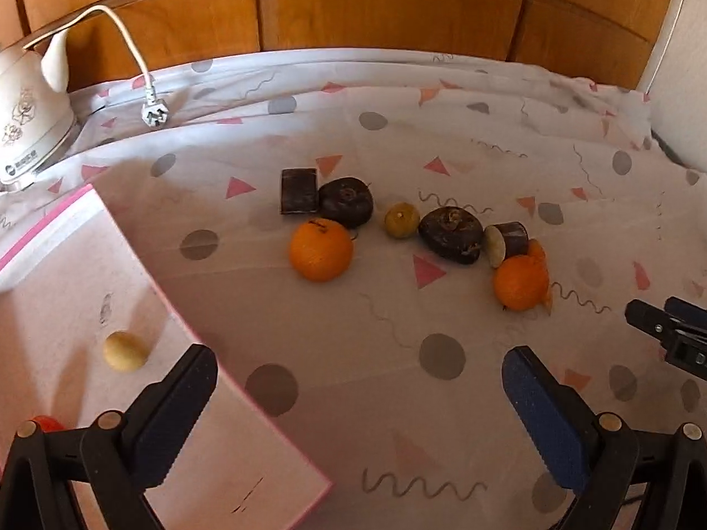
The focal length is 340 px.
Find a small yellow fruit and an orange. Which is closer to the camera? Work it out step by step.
Small yellow fruit: pixel (400, 221), depth ≈ 23.9 cm
Orange: pixel (320, 254), depth ≈ 20.4 cm
Compare the depths: 20.4 < 23.9
Closer: orange
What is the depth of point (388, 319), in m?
0.209
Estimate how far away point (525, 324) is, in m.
0.212
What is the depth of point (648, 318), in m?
0.163
